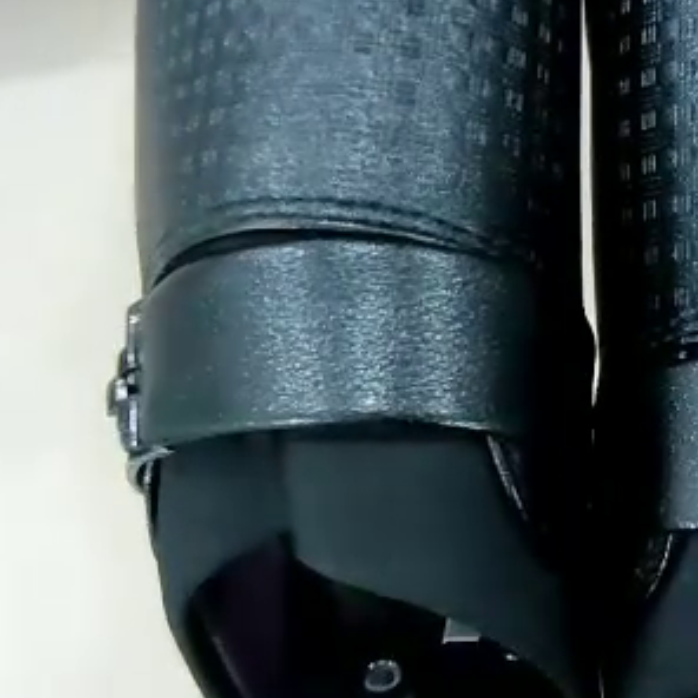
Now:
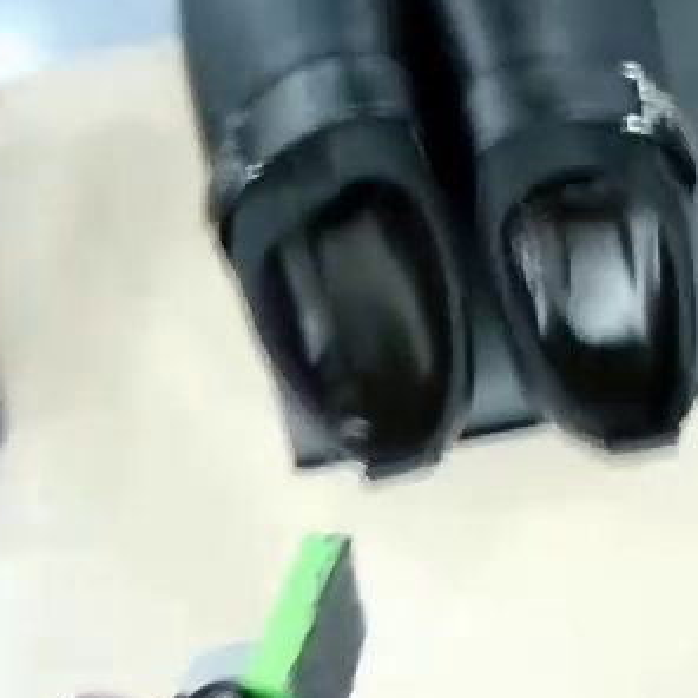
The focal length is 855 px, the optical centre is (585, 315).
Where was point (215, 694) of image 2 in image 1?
on the gripper
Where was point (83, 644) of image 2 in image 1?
hidden
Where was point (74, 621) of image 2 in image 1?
hidden
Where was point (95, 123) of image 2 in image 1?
out of view
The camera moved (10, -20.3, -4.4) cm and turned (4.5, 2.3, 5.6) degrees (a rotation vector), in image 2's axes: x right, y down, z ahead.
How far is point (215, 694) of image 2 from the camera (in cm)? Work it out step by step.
Match in image 1: it moves with the camera, so can't triangulate
Depth by eye ≈ 9.0 cm
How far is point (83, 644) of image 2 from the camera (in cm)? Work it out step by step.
Match in image 1: hidden, so can't triangulate
Depth by eye ≈ 38.2 cm
